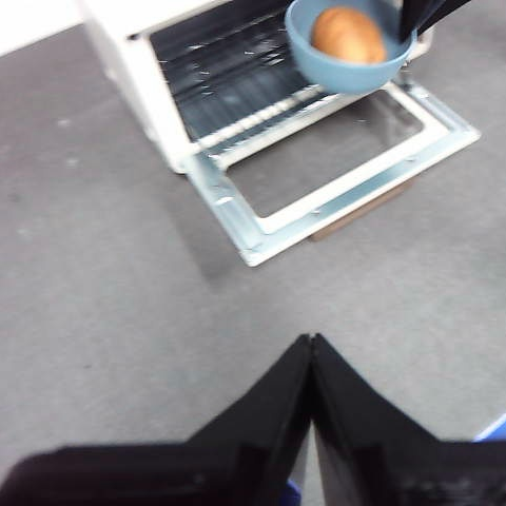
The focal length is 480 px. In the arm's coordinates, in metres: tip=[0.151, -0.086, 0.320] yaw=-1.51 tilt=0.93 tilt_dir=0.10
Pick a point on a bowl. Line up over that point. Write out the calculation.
Bowl: pixel (344, 71)
Where the gripper would land: (336, 502)
Gap right in the image ≈ 0.021 m
Gap up in the image ≈ 0.323 m
Image right, in the arm's axes = (cos(yaw), sin(yaw)) = (cos(-1.51), sin(-1.51)) = (0.061, -0.998)
Image up, in the arm's axes = (-sin(yaw), cos(yaw)) = (0.998, 0.061)
Move = gap right · image right + gap up · image up = 0.021 · (0.061, -0.998) + 0.323 · (0.998, 0.061) = (0.324, -0.001) m
Goal = tip + move = (0.151, -0.086) + (0.324, -0.001) = (0.475, -0.087) m
Distance to move = √(0.324² + (-0.001)²) = 0.324 m
Lined up already (within 0.02 m)? 0.324 ≥ 0.02, so no
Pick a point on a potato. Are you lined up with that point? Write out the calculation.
Potato: pixel (346, 35)
Where the gripper would land: (336, 502)
Gap right in the image ≈ 0.025 m
Gap up in the image ≈ 0.360 m
Image right, in the arm's axes = (cos(yaw), sin(yaw)) = (cos(-1.51), sin(-1.51)) = (0.061, -0.998)
Image up, in the arm's axes = (-sin(yaw), cos(yaw)) = (0.998, 0.061)
Move = gap right · image right + gap up · image up = 0.025 · (0.061, -0.998) + 0.360 · (0.998, 0.061) = (0.361, -0.003) m
Goal = tip + move = (0.151, -0.086) + (0.361, -0.003) = (0.512, -0.089) m
Distance to move = √(0.361² + (-0.003)²) = 0.361 m
Lined up (within 0.02 m)? 0.361 ≥ 0.02, so no
